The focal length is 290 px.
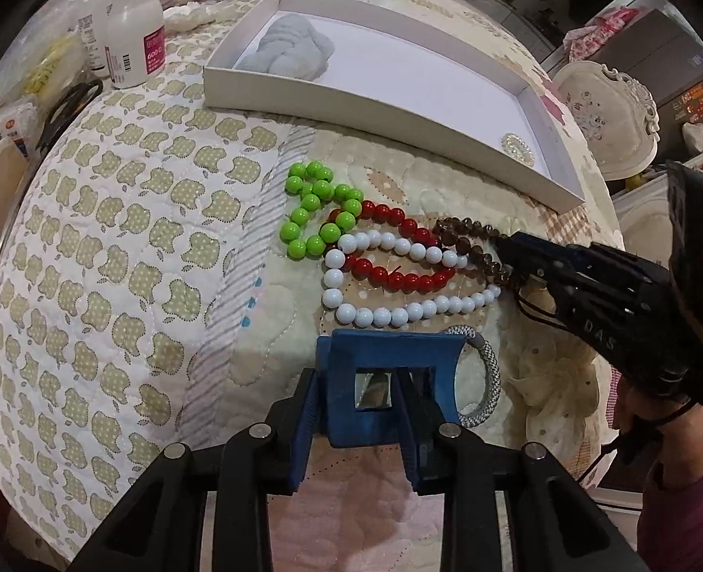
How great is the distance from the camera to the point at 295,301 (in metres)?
0.14

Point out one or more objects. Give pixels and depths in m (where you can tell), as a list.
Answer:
- red strand (394, 277)
- white tray (356, 104): 0.149 m
- white strand (379, 316)
- cream scrunchie (552, 400): 0.130 m
- quilted tablecloth (121, 268): 0.111 m
- pale blue scrunchie (295, 53)

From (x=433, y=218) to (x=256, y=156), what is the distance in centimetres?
11.5

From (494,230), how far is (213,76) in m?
0.21

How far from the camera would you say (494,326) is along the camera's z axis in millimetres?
169

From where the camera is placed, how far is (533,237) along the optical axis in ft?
0.57

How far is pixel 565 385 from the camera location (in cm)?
13.2

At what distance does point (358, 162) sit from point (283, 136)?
5.0 centimetres

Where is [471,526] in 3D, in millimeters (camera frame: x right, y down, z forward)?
(24, 48, 39)

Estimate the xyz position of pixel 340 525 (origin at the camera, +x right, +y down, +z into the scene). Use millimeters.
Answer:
(-6, 123, 111)

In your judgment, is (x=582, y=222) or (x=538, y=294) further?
(x=582, y=222)

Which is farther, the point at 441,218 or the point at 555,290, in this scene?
the point at 441,218

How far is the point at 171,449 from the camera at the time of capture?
2.41 inches

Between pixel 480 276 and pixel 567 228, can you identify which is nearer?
pixel 480 276

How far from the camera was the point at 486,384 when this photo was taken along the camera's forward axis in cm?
15.6

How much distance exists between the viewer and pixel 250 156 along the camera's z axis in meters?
0.15

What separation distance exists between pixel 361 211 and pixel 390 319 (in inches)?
2.37

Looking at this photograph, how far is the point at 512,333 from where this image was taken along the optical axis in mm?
170
